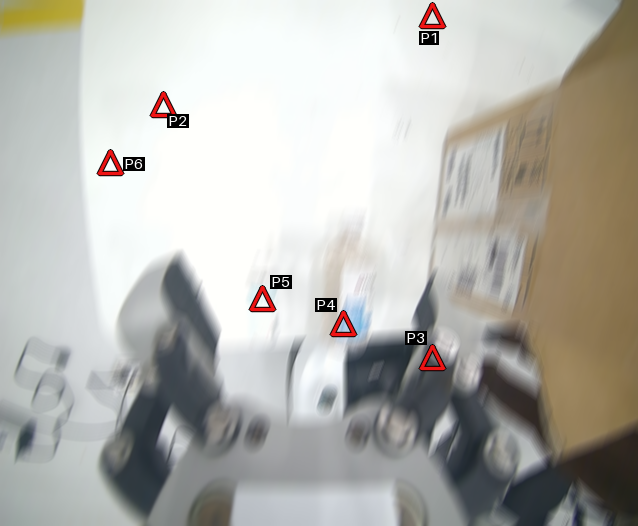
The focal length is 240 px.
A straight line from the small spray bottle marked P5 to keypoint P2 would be 26.5 centimetres long.
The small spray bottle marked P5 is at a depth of 30.2 centimetres.
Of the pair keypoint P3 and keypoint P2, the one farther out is keypoint P2.
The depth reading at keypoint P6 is 27.5 centimetres.
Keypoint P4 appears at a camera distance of 29.9 centimetres.
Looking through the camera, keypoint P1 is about 30.4 centimetres away.
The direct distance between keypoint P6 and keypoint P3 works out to 37.9 centimetres.
